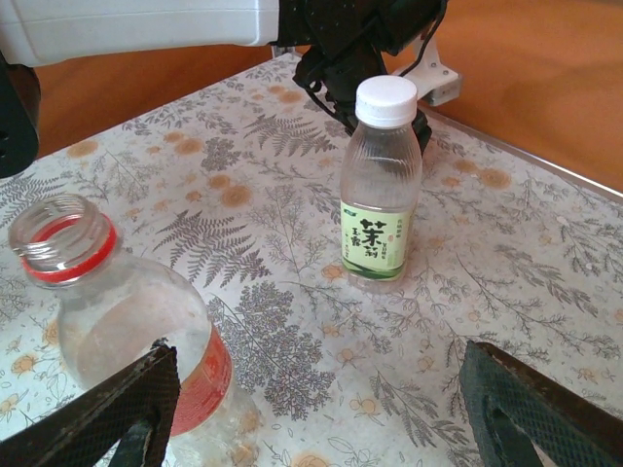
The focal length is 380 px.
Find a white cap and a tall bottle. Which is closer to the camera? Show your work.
White cap: at (385, 100), depth ≈ 23.7 cm
Tall bottle: at (381, 184), depth ≈ 27.5 cm
Compare the depths: 23.7 < 27.5
Closer: white cap
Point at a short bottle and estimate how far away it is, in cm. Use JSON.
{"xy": [116, 310], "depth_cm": 14.1}
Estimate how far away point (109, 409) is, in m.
0.066
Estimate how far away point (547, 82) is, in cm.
47.5
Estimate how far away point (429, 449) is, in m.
0.282
